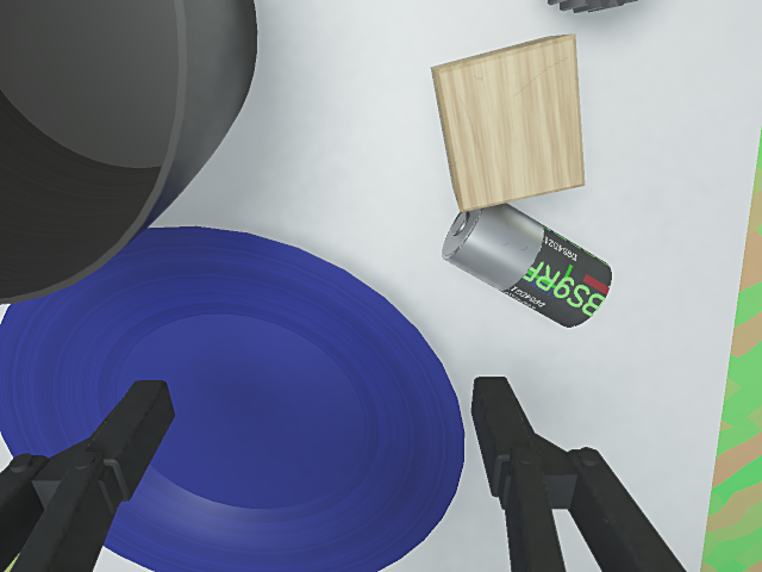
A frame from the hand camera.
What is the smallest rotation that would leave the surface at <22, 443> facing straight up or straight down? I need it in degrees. 22°
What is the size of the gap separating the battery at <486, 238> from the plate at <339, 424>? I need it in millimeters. 23 mm
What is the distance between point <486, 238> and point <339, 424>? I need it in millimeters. 110 mm
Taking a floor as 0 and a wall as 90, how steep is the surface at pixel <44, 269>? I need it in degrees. 85°
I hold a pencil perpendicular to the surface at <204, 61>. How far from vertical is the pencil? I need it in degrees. 87°
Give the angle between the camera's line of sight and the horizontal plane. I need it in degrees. 64°
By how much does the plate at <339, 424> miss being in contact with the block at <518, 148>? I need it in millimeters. 40 mm
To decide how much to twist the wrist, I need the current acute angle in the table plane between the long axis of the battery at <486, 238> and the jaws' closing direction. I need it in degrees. 30°
